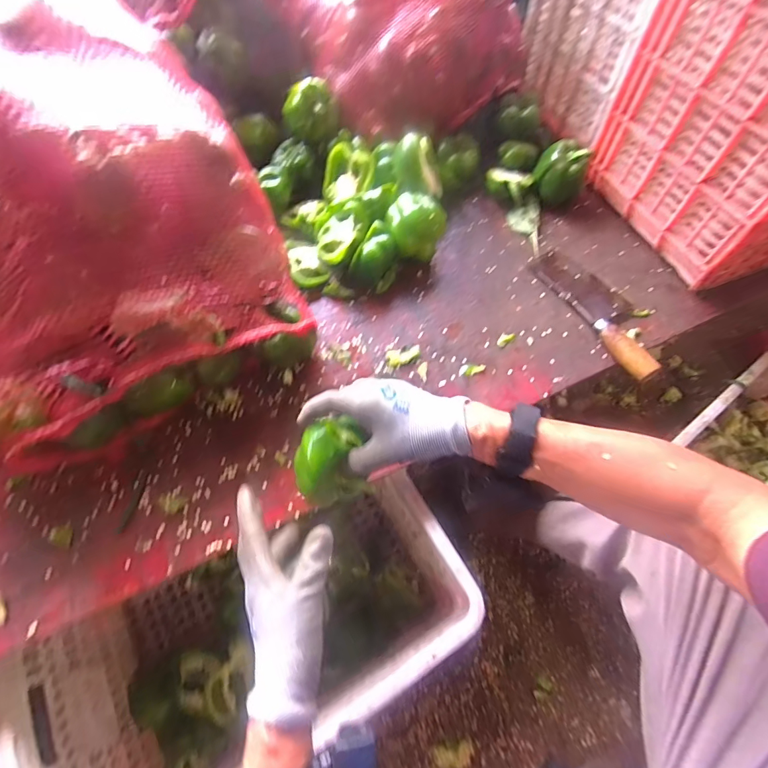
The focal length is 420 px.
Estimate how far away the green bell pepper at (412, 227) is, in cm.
65.6
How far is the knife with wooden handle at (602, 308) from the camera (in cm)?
61.8
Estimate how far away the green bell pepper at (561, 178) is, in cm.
70.7
